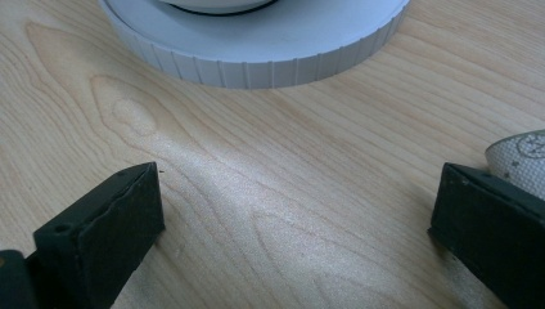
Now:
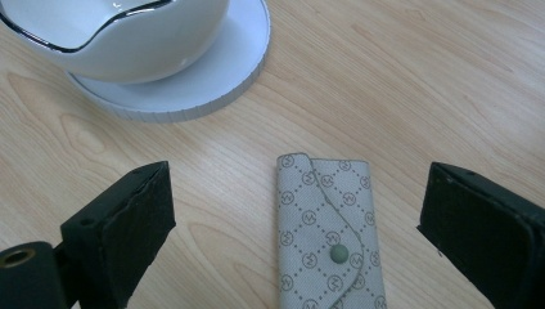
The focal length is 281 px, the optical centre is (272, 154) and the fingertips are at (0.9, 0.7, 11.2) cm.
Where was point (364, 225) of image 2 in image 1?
out of view
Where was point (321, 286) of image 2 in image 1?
out of view
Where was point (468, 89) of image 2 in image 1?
out of view
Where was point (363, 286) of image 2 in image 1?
out of view
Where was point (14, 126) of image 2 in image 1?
[20, 92]
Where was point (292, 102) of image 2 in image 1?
[467, 60]
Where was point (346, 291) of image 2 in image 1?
out of view
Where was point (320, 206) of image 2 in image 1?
out of view
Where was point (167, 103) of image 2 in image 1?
[262, 52]
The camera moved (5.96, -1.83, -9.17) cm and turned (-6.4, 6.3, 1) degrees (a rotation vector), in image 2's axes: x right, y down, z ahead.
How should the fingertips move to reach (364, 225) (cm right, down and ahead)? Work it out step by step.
Match in image 1: out of view, so can't triangulate
Depth by eye ≈ 17.3 cm
Right of the camera = (x - centre x) × depth / focal length = (364 - 272) × 17.3 / 281 = 5.7 cm
Down from the camera = (y - centre y) × depth / focal length = (225 - 154) × 17.3 / 281 = 4.4 cm
Offset = (right, down, depth) - fingertips = (5.7, 4.4, 17.3) - (0.9, 0.7, 11.2) = (4.8, 3.7, 6.1) cm
Between the fingers? no
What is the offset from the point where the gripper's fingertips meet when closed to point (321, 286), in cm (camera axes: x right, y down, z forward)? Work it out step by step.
Match in image 1: out of view, so can't triangulate
Depth by eye ≈ 15.4 cm
Right of the camera = (x - centre x) × depth / focal length = (321 - 272) × 15.4 / 281 = 2.7 cm
Down from the camera = (y - centre y) × depth / focal length = (286 - 154) × 15.4 / 281 = 7.2 cm
Offset = (right, down, depth) - fingertips = (2.7, 7.2, 15.4) - (0.9, 0.7, 11.2) = (1.8, 6.5, 4.2) cm
Between the fingers? no
